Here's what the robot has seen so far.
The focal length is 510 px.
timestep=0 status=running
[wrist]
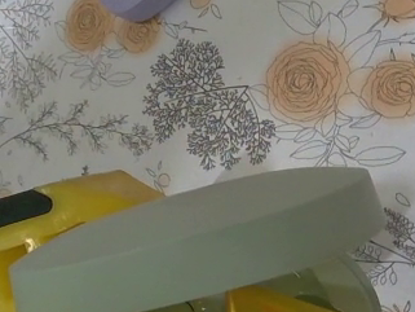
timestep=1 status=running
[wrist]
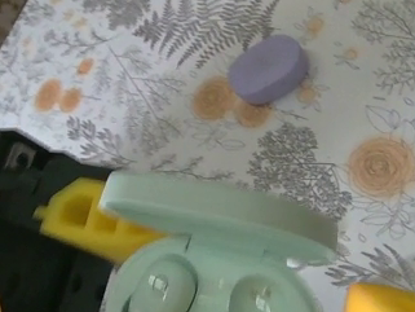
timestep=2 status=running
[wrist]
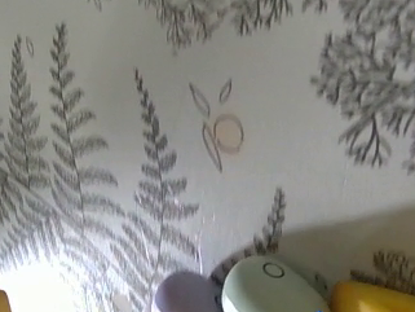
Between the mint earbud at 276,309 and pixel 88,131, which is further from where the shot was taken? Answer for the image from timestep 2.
pixel 88,131
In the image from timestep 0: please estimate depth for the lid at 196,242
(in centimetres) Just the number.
6.5
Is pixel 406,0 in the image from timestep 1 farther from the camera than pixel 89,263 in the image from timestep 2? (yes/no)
yes
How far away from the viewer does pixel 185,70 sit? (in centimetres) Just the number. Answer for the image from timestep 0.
27.7
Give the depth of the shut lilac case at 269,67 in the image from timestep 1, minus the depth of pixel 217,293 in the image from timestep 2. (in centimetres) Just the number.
26.2
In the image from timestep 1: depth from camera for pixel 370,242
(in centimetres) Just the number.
32.0
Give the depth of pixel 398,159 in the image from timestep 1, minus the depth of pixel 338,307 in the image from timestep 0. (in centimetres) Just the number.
22.9
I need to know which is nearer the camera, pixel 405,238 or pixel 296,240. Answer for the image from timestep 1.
pixel 296,240
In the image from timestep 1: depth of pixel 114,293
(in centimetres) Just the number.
14.3
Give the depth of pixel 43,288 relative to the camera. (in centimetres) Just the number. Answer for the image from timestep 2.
15.4
